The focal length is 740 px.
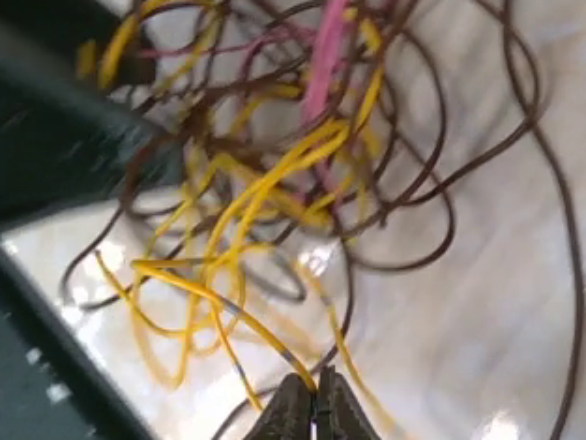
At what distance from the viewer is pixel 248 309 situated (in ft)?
0.715

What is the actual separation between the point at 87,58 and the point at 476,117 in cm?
10.1

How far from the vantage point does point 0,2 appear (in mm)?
187

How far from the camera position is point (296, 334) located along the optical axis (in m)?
0.207

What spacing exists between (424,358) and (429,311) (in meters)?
0.012

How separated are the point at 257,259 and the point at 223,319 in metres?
0.023

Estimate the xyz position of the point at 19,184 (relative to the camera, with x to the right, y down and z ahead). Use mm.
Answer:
(-56, -7, 154)

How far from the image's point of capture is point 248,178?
0.659ft

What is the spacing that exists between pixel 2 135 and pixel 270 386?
0.345 ft

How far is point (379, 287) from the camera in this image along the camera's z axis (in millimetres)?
191

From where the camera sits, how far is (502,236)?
171 millimetres

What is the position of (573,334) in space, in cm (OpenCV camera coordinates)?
(6.4, 2.6, 16.1)

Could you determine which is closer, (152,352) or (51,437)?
(152,352)

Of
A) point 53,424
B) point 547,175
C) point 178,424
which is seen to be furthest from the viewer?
point 53,424

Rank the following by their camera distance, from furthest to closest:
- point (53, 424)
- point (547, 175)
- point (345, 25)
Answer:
point (53, 424)
point (345, 25)
point (547, 175)

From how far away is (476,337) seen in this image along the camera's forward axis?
6.90 inches

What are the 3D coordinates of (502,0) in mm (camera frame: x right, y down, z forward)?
(49, -50, 172)

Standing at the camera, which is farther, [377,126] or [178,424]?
[178,424]

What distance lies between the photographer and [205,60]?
0.225 m

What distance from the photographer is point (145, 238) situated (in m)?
0.241

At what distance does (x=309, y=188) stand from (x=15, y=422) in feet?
0.549

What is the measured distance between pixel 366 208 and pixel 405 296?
2.5cm

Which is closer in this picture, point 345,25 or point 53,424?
point 345,25
